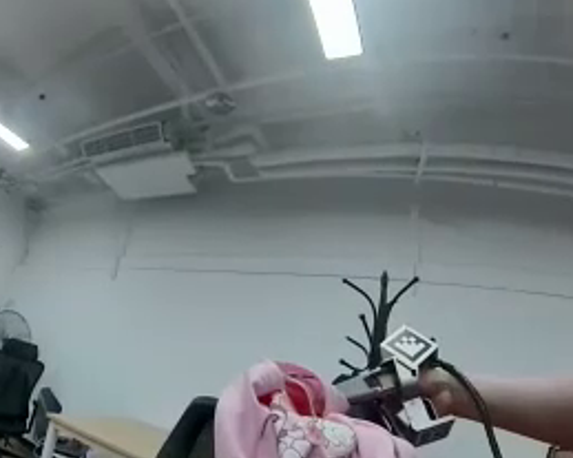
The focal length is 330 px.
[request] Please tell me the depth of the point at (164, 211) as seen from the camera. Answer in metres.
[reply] It's about 3.453 metres away.
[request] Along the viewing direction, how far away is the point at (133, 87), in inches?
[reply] Around 113.4 inches.
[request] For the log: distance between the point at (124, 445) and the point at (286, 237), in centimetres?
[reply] I get 210.4 centimetres.
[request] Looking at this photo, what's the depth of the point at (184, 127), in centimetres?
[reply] About 294.1 centimetres.
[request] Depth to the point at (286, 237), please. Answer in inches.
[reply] I'd estimate 118.7 inches.
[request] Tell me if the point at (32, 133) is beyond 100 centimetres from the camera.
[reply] yes
